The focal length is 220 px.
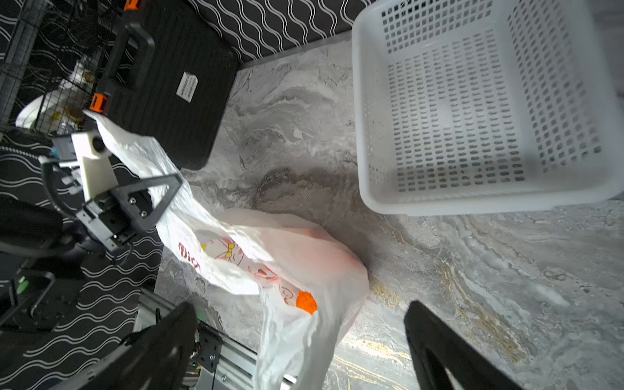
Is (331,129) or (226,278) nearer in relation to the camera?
(226,278)

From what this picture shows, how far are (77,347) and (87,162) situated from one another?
66.0 centimetres

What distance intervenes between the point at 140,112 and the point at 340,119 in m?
0.470

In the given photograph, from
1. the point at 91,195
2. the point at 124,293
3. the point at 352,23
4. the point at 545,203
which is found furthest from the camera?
the point at 124,293

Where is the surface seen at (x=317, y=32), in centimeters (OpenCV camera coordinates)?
(3.9, -39.1, 57.7)

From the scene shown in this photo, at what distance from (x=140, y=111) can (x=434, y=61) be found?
2.121ft

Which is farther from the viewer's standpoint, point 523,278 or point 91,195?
point 523,278

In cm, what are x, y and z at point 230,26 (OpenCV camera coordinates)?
(-20.0, -42.5, 60.4)

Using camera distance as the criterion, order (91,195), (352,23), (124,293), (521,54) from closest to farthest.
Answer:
(91,195) → (521,54) → (352,23) → (124,293)

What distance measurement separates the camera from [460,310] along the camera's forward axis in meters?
0.333

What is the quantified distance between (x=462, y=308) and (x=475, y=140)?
0.252 m

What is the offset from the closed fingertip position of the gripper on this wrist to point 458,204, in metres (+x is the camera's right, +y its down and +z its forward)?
(0.196, -0.035, 0.179)

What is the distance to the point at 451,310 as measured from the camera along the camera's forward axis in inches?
13.30

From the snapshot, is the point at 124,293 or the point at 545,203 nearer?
the point at 545,203

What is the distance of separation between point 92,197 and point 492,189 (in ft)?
1.856

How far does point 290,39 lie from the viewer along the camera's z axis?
0.610 meters

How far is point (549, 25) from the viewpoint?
282 mm

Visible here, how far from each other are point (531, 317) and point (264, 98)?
671 mm

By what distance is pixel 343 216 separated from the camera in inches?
17.67

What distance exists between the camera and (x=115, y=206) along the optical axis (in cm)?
29.2

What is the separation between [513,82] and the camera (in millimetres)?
346

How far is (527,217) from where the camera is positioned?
319 millimetres

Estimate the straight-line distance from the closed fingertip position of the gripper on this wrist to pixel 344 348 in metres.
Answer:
0.381

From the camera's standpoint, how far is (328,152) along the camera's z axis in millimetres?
493

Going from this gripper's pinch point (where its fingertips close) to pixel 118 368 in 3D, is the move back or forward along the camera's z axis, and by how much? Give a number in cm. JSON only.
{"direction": "back", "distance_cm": 3.3}

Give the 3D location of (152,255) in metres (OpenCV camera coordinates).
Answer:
(-0.526, 0.210, 0.764)

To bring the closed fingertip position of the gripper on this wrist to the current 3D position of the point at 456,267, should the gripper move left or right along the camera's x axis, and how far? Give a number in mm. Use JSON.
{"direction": "right", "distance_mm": 243}
